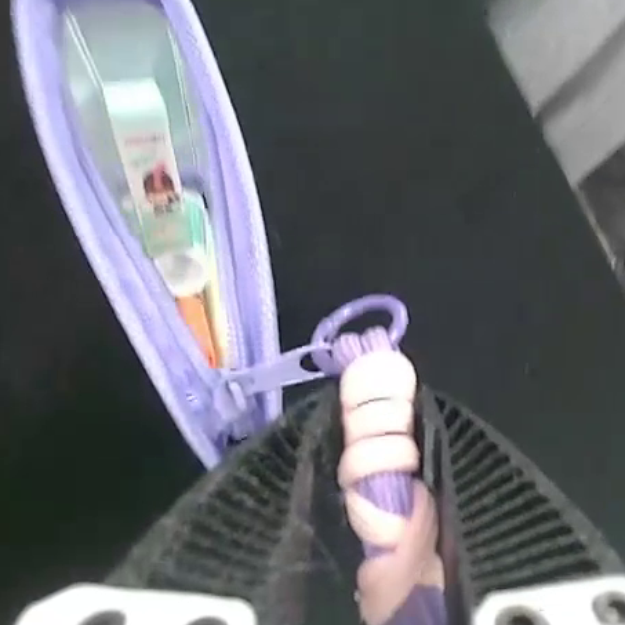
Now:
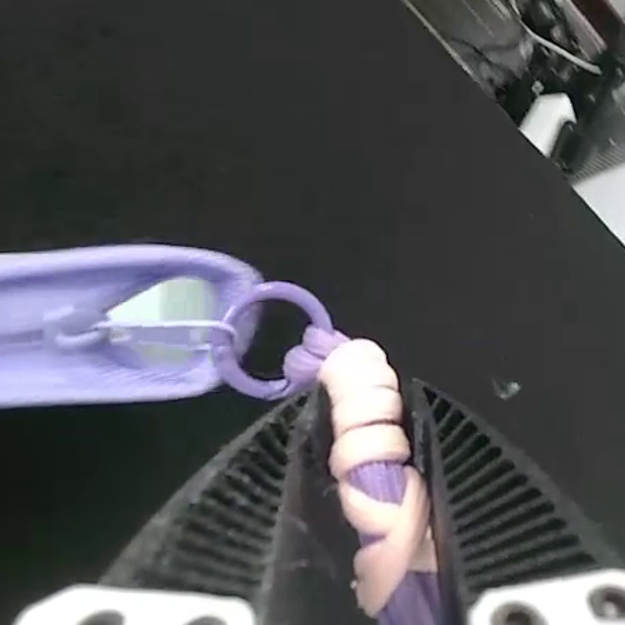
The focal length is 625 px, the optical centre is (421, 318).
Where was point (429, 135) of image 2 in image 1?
[590, 367]
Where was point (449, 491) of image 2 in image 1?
on the gripper
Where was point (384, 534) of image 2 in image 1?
moved
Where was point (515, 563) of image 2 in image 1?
on the gripper
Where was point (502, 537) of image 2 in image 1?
on the gripper
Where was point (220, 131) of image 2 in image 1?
[424, 320]
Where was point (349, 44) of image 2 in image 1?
[549, 274]
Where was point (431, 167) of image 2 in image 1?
[583, 396]
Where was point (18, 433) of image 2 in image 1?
hidden
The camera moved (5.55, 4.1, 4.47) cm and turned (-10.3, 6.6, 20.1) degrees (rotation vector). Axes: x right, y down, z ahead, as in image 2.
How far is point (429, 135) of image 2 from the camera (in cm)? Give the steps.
Same point in image 1: (590, 367)
Lens distortion: small
Without the rotation = (590, 367) rotated by (10.3, -6.6, -20.1) degrees = (504, 209)
Shift in x = 504 - 429 = 75 px
Pixels from centre = 504 - 421 = 83 px
Depth = (focal length · move right - pixels from centre · move ahead) / shift = (625 · 5.55 - 83 · 4.47) / 75 = (3468.75 - 371.01) / 75 = 3097.74 / 75 = 41.3 cm
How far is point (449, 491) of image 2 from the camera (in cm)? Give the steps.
Same point in image 1: it moves with the camera, so can't triangulate
Estimated depth ≈ 10.2 cm
